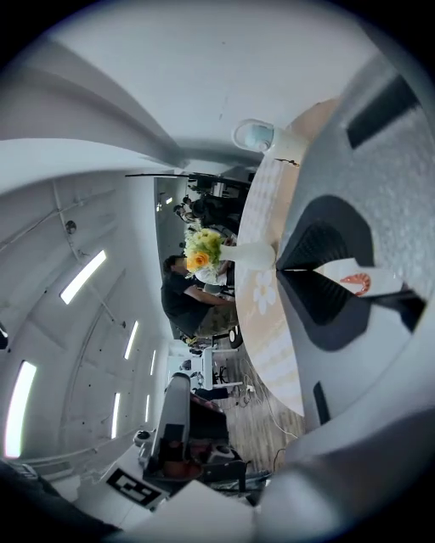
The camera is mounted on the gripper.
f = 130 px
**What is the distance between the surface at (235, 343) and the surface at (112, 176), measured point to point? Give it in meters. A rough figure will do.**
about 4.1 m

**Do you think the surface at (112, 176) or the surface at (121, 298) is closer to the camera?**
the surface at (112, 176)

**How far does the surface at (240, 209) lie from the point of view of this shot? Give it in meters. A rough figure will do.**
about 1.7 m

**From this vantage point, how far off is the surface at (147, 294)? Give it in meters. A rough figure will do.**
about 4.5 m

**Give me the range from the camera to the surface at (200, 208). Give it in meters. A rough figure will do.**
about 1.4 m

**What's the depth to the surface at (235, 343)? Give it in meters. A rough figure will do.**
about 1.6 m

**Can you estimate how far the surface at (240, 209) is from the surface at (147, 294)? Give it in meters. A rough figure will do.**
about 4.4 m

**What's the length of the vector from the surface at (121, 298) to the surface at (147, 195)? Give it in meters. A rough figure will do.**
about 3.4 m

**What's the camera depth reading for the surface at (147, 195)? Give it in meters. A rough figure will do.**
about 2.6 m

